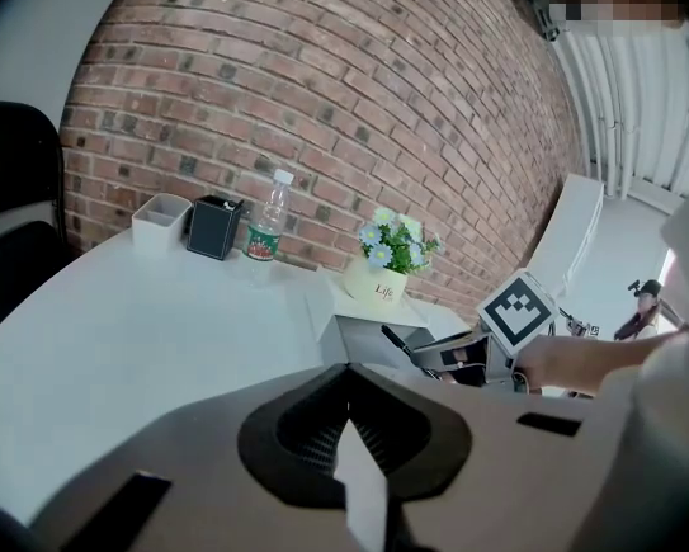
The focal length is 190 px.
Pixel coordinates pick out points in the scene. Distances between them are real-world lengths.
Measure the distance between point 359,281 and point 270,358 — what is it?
196 mm

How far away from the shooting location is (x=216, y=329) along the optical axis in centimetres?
24.2

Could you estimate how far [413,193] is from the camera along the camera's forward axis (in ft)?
1.83

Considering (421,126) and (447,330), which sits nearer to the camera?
(421,126)

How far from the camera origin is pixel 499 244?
2.789ft

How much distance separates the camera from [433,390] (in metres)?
0.07

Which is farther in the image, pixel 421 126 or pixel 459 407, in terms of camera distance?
pixel 421 126

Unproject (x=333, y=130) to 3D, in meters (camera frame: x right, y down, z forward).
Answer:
(-0.028, -0.362, 0.402)

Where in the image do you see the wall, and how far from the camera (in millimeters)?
[314, 89], 335 millimeters

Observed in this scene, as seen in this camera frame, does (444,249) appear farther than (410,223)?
Yes

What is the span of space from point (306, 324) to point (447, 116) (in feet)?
2.37

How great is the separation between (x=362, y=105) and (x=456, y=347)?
558 mm

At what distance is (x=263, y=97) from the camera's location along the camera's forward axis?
0.31m

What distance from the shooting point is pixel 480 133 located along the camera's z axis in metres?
0.51

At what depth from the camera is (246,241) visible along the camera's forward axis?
322 mm

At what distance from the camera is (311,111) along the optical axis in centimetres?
36.3

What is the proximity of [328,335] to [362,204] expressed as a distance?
0.39 meters

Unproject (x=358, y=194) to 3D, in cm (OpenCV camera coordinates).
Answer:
(4.0, -22.8, 51.0)
